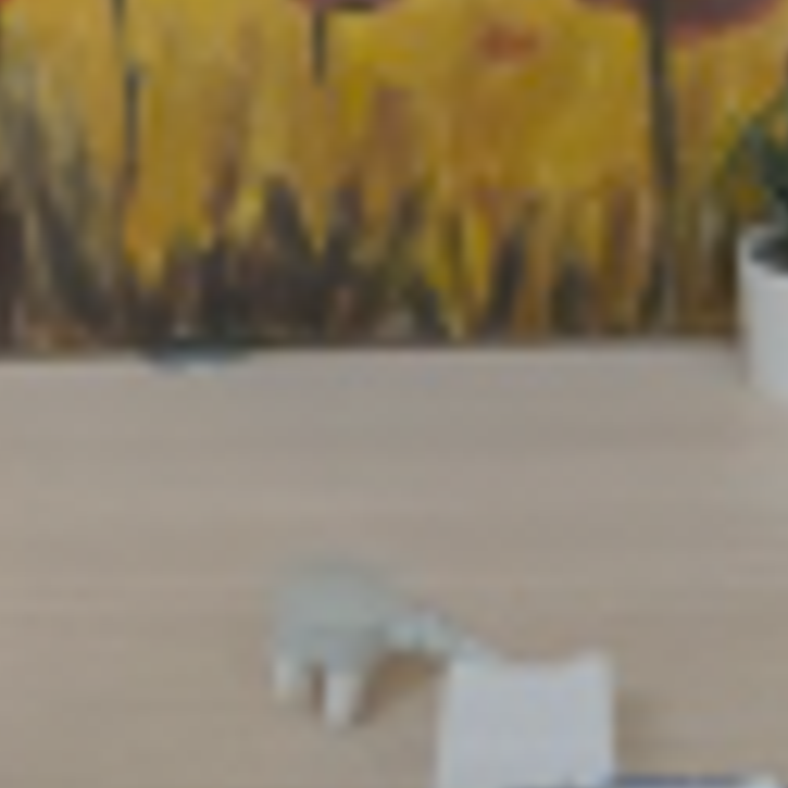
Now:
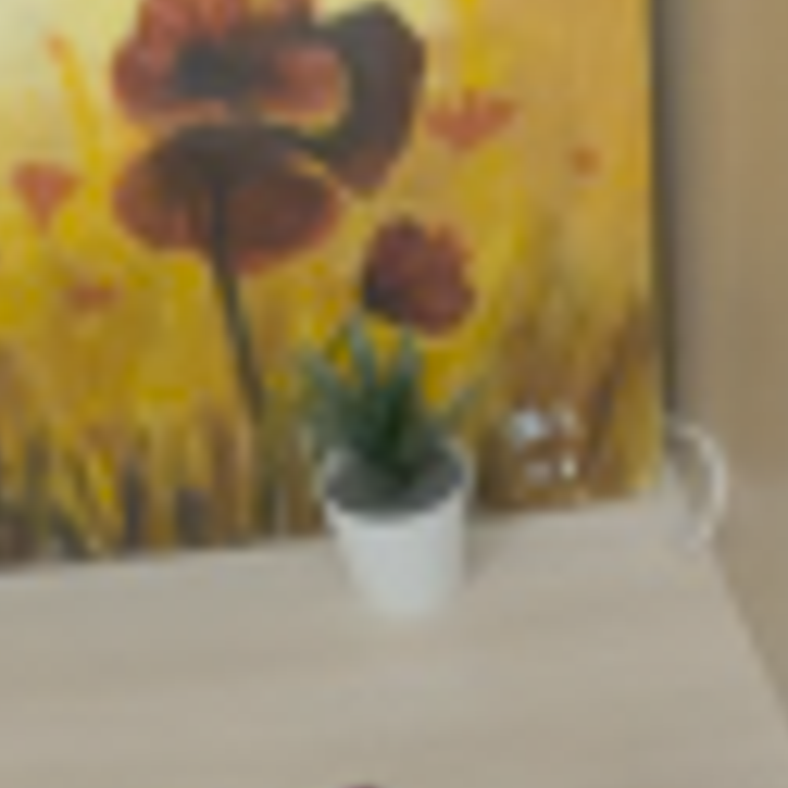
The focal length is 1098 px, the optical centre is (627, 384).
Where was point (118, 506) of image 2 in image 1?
[490, 278]
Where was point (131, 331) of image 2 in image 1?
[547, 84]
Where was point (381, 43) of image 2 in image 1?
out of view
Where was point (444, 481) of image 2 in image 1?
out of view
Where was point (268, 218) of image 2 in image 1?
out of view
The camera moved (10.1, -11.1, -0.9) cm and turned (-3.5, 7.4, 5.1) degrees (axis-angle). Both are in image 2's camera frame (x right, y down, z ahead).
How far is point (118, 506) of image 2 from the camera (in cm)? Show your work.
Match in image 1: (490, 278)
Lens distortion: too large to triangulate
Depth ~ 42.7 cm
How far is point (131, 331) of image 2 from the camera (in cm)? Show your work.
Match in image 1: (547, 84)
Lens distortion: too large to triangulate
Depth ~ 40.0 cm
